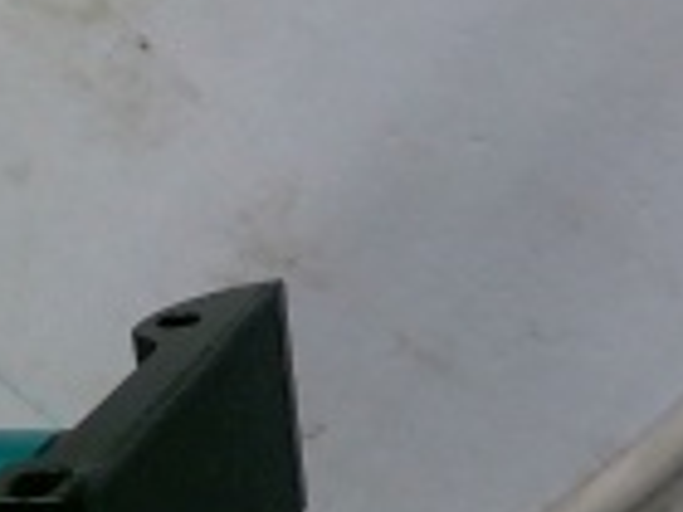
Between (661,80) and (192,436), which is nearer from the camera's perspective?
(192,436)

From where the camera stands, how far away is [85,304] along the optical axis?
0.20 meters

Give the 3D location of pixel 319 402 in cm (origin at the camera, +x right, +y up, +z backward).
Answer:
(-0.3, -2.4, -18.0)

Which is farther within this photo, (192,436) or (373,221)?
(373,221)

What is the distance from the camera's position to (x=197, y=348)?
9.6cm

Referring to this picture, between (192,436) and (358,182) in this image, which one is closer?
(192,436)

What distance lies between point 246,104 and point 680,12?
0.08 m

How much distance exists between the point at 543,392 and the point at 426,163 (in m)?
0.04

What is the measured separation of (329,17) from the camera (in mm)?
192

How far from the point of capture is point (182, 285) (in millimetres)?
191

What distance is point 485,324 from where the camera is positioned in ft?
0.57

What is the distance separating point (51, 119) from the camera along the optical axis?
0.671 feet

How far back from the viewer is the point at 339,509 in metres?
0.18

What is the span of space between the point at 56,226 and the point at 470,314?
7.5 cm

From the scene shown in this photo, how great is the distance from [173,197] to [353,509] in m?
0.06

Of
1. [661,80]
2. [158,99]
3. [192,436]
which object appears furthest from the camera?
[158,99]

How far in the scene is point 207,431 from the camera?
92mm

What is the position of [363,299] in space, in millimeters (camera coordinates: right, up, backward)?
(4, -7, -181)

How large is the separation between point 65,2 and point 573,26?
0.299ft

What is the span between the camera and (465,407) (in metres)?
0.17

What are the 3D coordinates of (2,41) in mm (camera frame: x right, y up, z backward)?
(-58, 38, -210)

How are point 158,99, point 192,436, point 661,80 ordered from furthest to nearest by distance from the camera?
point 158,99 → point 661,80 → point 192,436
